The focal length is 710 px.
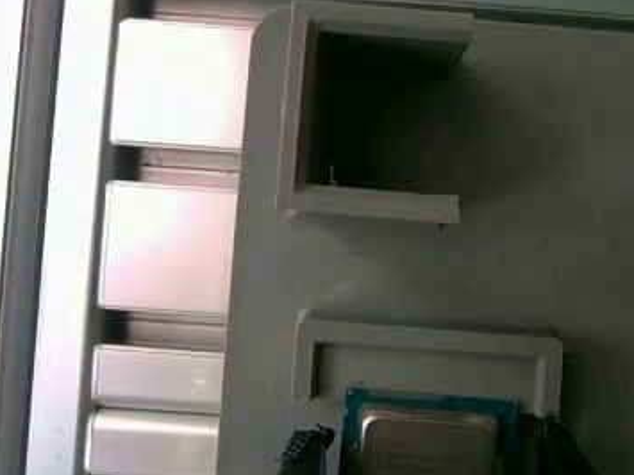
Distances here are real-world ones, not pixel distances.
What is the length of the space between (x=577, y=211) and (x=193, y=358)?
99mm

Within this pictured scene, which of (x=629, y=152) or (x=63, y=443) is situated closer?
(x=629, y=152)

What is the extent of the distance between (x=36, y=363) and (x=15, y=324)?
1.1cm

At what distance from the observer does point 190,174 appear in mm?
180

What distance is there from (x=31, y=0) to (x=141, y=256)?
6.9 cm

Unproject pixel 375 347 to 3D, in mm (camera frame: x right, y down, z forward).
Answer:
(13, 24, 158)

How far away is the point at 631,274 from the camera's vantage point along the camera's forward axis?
0.161 meters

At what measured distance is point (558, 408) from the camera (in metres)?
0.153

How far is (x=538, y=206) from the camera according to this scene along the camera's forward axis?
6.36 inches

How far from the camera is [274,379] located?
0.169 m

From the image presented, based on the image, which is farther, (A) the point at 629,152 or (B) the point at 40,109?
(B) the point at 40,109

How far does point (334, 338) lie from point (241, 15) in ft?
0.273

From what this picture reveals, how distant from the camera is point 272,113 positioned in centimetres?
16.6

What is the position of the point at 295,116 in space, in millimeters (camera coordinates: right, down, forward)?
(-4, -22, 125)

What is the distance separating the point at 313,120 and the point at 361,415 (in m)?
0.065

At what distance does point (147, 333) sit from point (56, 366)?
23 millimetres

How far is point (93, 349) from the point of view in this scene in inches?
7.15

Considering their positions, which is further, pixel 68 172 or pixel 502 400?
pixel 68 172

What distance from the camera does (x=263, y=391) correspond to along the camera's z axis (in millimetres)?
169

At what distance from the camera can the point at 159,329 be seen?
0.595 ft

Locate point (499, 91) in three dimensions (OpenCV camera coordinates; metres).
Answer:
(0.043, -0.034, 0.161)
